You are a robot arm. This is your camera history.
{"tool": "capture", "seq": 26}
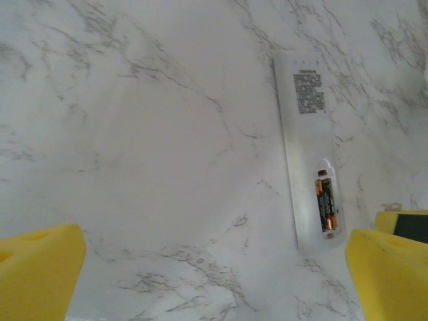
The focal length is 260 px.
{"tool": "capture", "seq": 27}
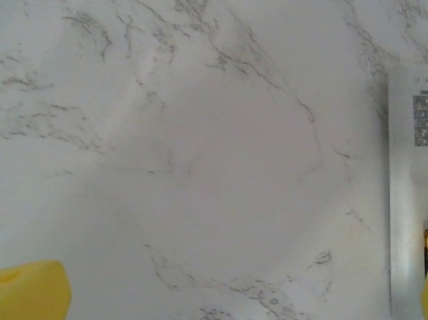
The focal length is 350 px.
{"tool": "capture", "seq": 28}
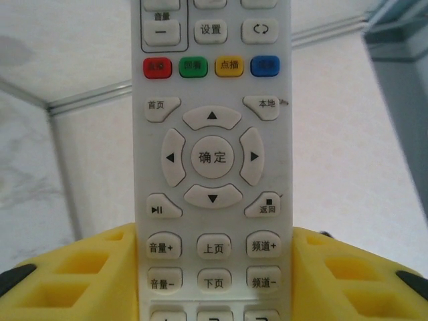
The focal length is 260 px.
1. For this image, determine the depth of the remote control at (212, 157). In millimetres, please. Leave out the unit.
74
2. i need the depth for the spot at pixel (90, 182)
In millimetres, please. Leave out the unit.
745
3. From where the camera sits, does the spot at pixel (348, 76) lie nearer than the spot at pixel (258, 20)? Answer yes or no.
No.
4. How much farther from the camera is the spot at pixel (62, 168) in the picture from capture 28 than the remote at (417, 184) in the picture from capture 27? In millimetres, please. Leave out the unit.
466
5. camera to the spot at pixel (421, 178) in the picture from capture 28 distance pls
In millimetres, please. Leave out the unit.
2428
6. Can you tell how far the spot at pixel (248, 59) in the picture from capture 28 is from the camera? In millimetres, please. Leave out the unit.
74
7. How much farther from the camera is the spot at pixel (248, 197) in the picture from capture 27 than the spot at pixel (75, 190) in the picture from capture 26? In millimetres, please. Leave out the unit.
44
